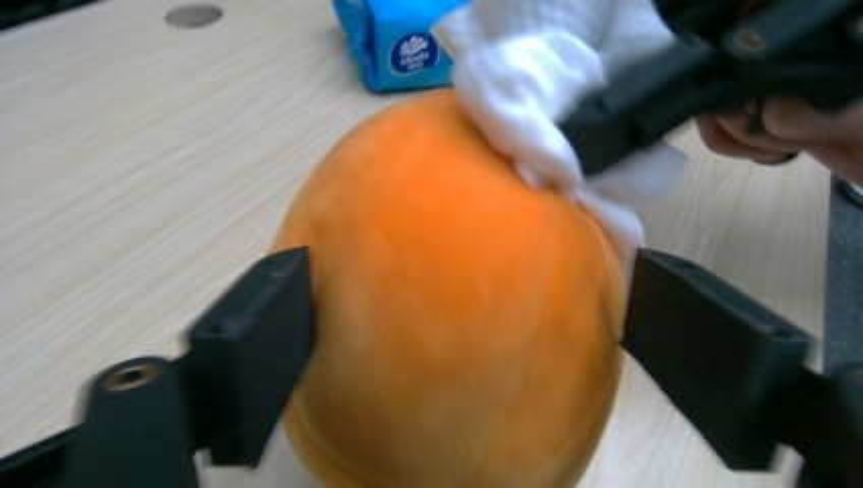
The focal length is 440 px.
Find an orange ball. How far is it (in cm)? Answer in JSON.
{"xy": [448, 306], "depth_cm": 9.4}
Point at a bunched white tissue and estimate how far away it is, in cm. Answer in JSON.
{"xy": [528, 82], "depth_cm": 9.8}
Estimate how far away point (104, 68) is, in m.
0.336
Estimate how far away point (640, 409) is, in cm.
18.9
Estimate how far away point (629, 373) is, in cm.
19.9
